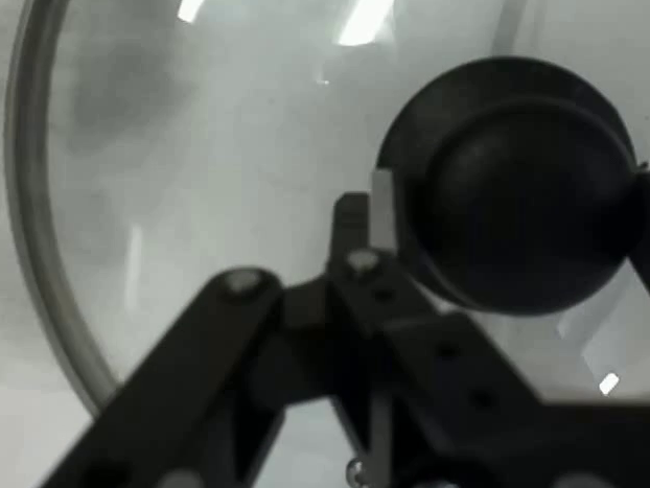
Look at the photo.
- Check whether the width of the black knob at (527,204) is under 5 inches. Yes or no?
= Yes.
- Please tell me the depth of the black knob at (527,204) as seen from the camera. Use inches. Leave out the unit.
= 5.8
